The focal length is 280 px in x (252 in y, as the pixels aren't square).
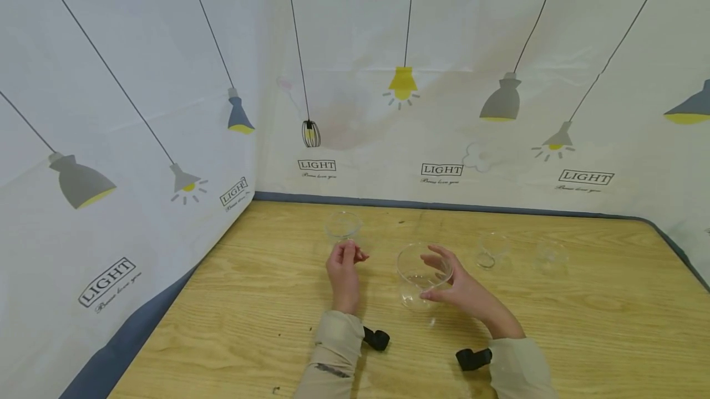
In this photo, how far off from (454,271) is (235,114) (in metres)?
0.527

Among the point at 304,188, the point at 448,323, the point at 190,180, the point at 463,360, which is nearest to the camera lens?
the point at 463,360

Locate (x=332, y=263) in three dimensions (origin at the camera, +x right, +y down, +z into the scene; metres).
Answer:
(-0.038, 0.126, 0.501)

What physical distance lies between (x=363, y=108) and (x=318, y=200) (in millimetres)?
306

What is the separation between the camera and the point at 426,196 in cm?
68.7

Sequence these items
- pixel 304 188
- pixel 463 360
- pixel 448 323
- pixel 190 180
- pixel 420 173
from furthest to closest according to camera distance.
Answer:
pixel 304 188, pixel 420 173, pixel 190 180, pixel 448 323, pixel 463 360

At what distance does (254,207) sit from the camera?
776 millimetres

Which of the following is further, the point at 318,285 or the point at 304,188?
the point at 304,188

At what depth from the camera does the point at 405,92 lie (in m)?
0.518

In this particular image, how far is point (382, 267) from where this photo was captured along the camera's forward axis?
0.585 meters

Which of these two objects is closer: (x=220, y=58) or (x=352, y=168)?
(x=220, y=58)

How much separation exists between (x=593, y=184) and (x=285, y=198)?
0.719 metres

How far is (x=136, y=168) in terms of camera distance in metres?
0.476

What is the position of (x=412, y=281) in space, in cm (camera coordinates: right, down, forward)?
(11.2, 17.4, 53.7)

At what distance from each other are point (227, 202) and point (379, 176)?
364 millimetres

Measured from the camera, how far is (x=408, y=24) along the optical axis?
45.1 cm

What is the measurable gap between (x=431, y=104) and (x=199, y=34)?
1.397 ft

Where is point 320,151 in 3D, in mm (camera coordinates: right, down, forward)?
(-79, -124, 642)

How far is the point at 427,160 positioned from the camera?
625mm

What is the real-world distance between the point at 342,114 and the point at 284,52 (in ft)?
0.527

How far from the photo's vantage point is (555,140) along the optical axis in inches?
21.65

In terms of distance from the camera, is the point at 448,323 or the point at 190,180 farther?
the point at 190,180

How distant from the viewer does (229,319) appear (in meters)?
0.528
